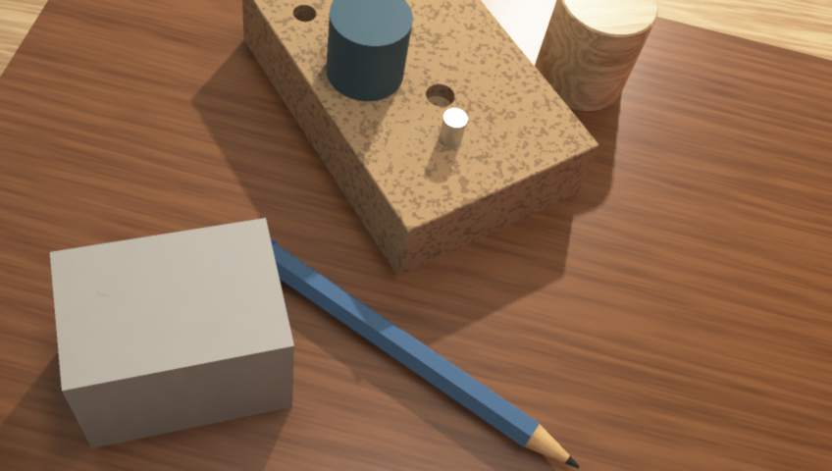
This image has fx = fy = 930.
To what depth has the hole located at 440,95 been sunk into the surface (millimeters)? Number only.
7
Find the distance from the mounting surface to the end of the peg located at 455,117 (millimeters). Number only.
13
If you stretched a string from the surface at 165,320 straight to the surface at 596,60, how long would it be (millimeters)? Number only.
203
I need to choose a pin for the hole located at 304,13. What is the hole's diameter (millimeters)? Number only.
9
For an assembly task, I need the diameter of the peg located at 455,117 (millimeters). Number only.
9
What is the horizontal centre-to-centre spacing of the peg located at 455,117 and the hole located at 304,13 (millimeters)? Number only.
81
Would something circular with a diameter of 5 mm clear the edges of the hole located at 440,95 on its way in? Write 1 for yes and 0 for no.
1
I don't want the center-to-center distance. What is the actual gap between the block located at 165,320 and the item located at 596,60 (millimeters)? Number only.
153
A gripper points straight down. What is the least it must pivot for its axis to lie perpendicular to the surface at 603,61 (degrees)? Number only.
90
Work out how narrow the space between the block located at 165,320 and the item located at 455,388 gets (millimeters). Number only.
4
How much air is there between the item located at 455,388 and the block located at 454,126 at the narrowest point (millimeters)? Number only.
19
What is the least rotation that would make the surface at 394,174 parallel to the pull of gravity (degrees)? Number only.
90
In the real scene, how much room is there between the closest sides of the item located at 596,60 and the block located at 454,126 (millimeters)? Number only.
18
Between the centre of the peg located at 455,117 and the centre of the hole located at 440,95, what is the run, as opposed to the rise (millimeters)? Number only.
21
